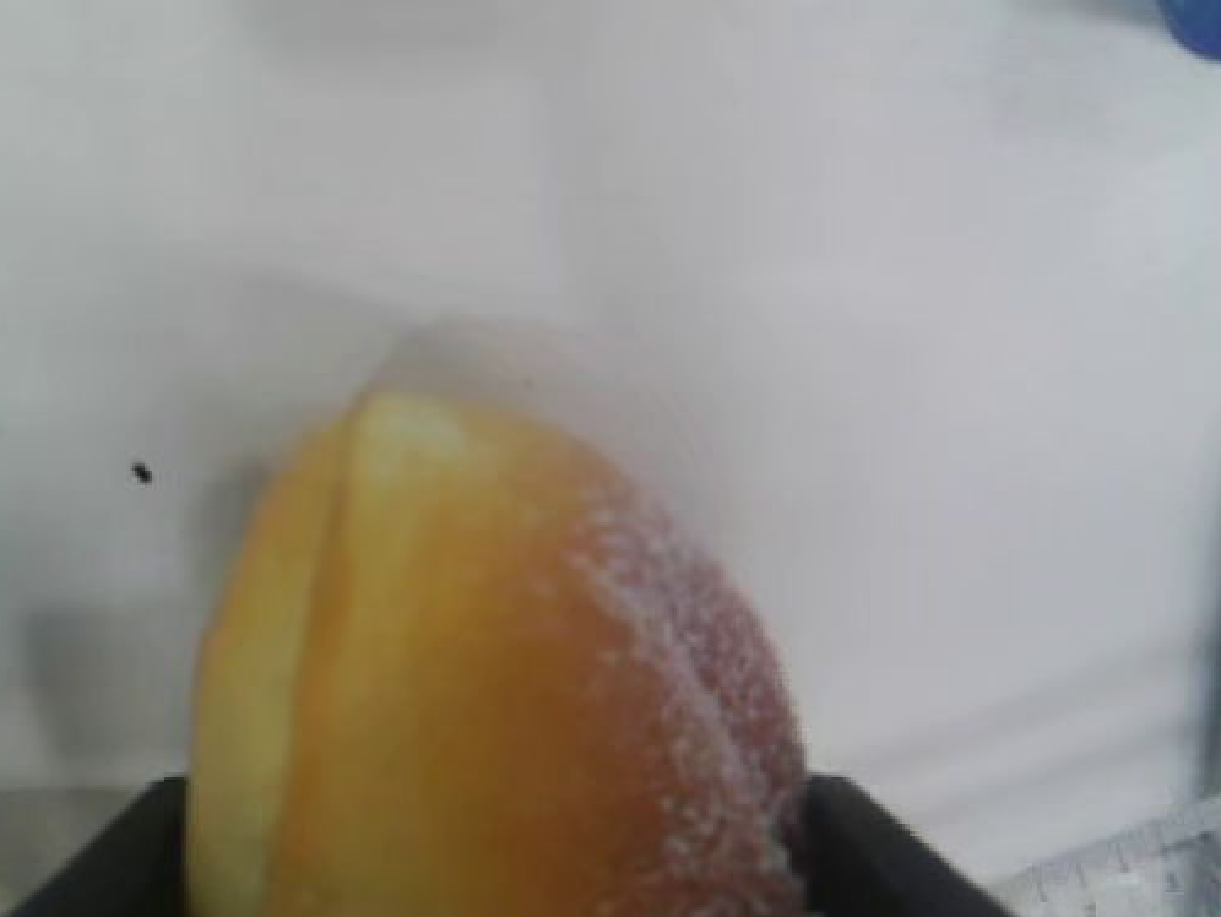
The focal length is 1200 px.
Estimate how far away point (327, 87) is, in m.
0.110
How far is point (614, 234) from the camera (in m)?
0.119
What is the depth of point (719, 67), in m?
0.112
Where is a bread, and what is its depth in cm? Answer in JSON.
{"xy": [501, 834], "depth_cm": 8.3}
